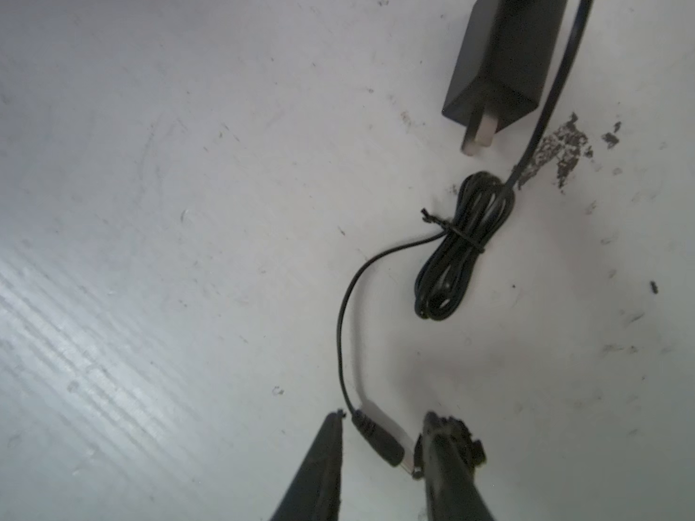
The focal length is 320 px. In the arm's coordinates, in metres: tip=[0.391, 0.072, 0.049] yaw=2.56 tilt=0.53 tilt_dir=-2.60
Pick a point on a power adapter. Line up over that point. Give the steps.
Power adapter: pixel (504, 51)
Going straight down, the gripper lands at: (356, 377)
Gap right in the image ≈ 0.046 m
Gap up in the image ≈ 0.114 m
Image right, in the arm's axes = (cos(yaw), sin(yaw)) = (cos(2.56), sin(2.56)) = (-0.836, 0.549)
Image up, in the arm's axes = (-sin(yaw), cos(yaw)) = (-0.549, -0.836)
Move = gap right · image right + gap up · image up = 0.046 · (-0.836, 0.549) + 0.114 · (-0.549, -0.836) = (-0.101, -0.070) m
Target = tip + move = (0.391, 0.072) + (-0.101, -0.070) = (0.290, 0.002) m
Length of the move = √((-0.101)² + (-0.070)²) = 0.123 m
Lined up already (within 0.02 m)? 0.123 ≥ 0.02, so no
